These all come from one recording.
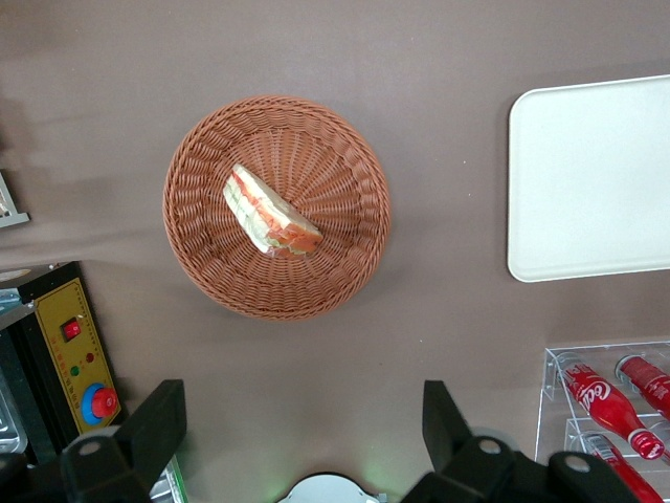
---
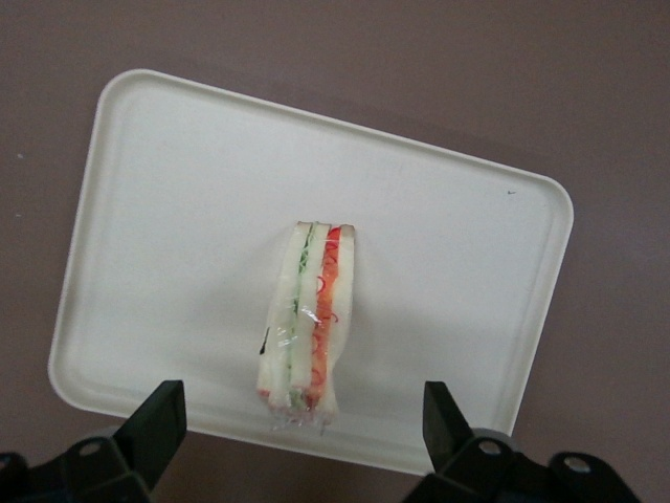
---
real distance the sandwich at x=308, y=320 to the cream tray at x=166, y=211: 15.0 centimetres.
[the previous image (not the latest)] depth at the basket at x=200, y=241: 56.3 centimetres.
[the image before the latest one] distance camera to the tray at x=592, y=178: 55.6 centimetres.
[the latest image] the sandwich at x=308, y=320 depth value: 25.5 centimetres.
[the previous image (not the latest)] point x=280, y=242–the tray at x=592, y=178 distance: 43.6 centimetres.
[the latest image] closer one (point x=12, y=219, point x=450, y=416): Point x=450, y=416.
